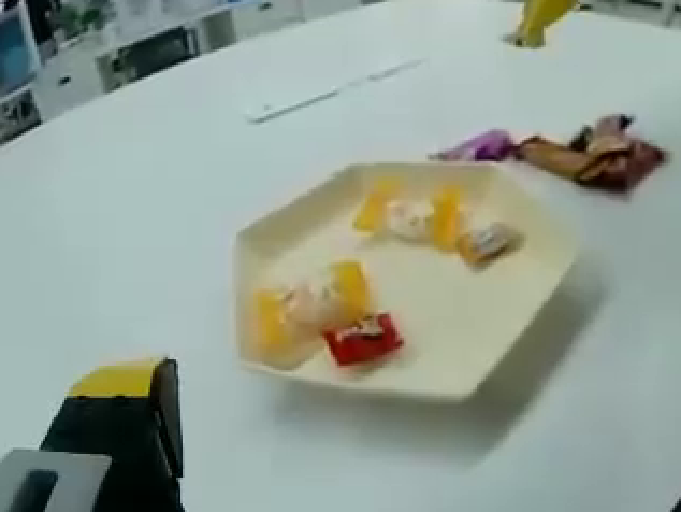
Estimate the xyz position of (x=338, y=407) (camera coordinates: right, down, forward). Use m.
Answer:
(-0.004, 0.081, 0.234)

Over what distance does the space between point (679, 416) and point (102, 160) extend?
2.361 feet

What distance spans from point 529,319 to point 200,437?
190 millimetres

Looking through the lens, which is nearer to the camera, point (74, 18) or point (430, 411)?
point (430, 411)

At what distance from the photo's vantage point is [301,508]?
0.19 meters

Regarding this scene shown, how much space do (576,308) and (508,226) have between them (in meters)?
0.08

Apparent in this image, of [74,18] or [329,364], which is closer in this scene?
[329,364]

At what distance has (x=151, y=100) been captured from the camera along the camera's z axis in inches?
32.09

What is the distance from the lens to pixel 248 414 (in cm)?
24.2

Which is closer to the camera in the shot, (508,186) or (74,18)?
(508,186)

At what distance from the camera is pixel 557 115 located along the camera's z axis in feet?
1.41

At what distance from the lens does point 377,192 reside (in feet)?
1.12

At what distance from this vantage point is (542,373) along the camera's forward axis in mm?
217

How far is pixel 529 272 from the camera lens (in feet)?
0.88

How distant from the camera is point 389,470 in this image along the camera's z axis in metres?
0.20

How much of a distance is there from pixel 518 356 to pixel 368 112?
0.38 m

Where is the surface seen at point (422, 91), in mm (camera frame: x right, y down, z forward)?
(103, -212, 555)

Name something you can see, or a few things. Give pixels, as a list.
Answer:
- tray (538, 285)
